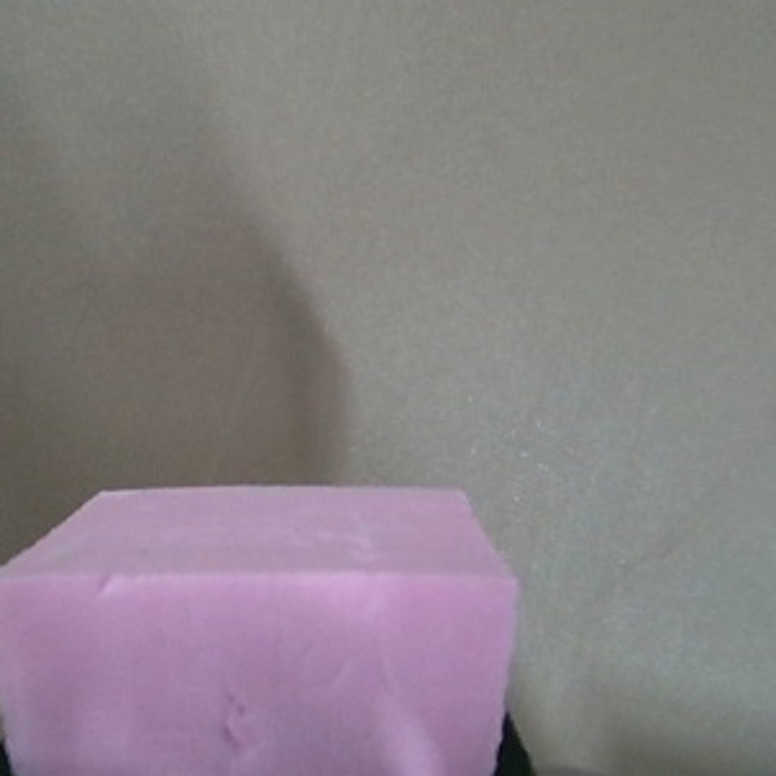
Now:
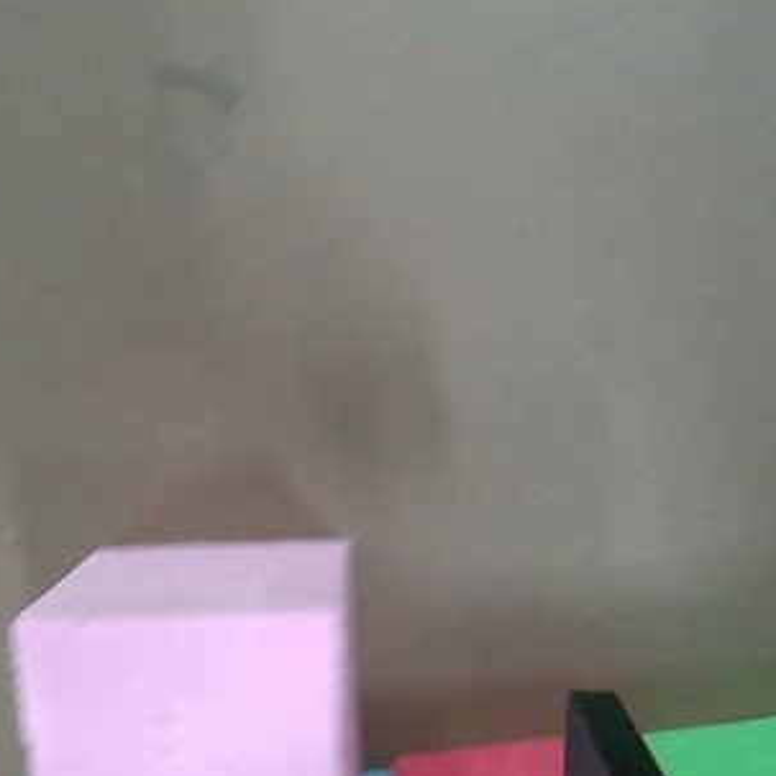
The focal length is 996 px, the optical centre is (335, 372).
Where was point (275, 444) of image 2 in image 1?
out of view
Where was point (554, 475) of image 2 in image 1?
out of view
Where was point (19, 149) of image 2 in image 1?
out of view
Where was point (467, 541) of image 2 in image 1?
out of view
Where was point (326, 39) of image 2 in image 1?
out of view
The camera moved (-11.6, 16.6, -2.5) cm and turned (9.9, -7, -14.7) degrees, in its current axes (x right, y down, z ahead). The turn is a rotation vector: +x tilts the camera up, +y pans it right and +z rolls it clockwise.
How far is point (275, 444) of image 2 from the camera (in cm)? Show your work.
In image 1: out of view, so can't triangulate
Depth ~ 24.3 cm
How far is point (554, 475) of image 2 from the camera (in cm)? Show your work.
In image 1: out of view, so can't triangulate
Depth ~ 24.1 cm
